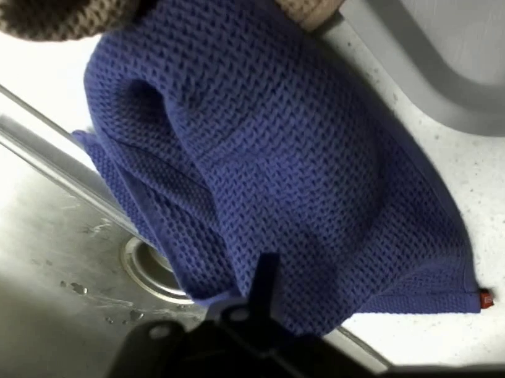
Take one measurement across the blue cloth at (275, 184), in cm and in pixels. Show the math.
Actual size ≈ 15.0 cm
Edge pixels: (171, 264), (381, 104)
Size in pixels = √((381 − 171)² + (264 − 104)²) = 264 px
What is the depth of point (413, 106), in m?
0.231
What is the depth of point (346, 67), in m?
0.225
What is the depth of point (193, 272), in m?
0.264
